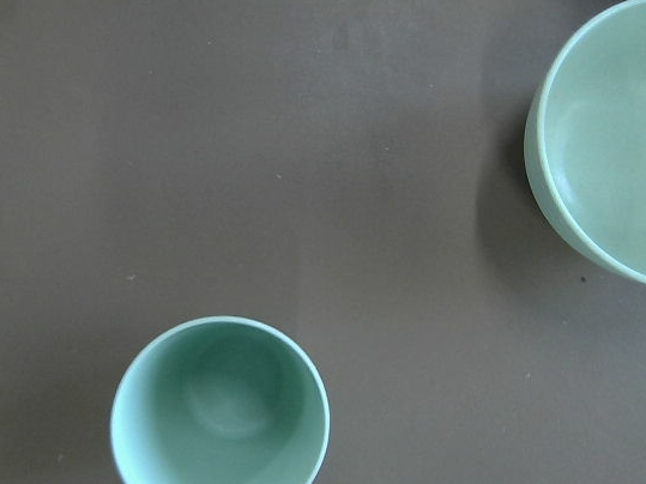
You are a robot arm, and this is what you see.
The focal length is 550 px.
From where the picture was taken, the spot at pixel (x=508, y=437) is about 29.1 centimeters away.
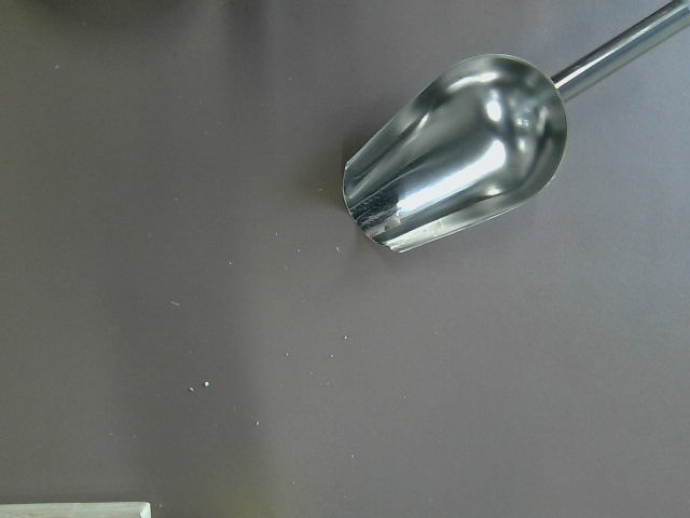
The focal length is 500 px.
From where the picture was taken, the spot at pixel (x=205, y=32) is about 33.7 centimeters away.
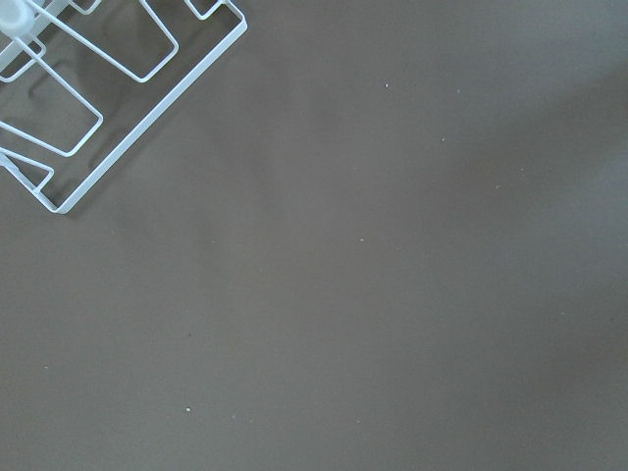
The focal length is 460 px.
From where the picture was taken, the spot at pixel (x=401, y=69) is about 38.9 centimeters away.
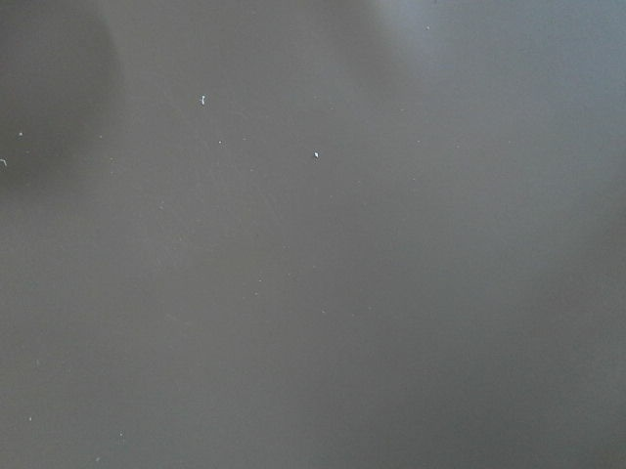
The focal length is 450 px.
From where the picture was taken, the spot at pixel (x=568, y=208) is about 36.0 centimeters away.
